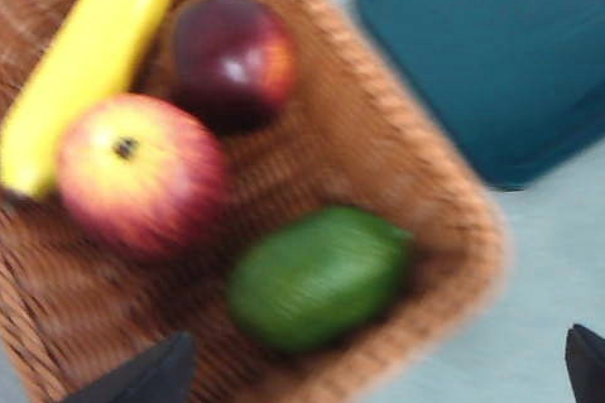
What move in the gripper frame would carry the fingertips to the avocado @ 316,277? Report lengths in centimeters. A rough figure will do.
3 centimeters to the left, 4 centimeters down, 11 centimeters forward
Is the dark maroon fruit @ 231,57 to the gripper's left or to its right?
Left
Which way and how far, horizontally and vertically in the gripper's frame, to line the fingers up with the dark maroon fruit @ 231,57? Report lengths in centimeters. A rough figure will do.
7 centimeters to the left, 4 centimeters up
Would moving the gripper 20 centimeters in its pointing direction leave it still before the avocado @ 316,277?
No
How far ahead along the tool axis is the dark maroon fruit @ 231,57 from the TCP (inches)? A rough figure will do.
7 inches
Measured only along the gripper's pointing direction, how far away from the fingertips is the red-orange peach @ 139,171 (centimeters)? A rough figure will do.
13 centimeters
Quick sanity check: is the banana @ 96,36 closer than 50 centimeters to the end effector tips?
Yes
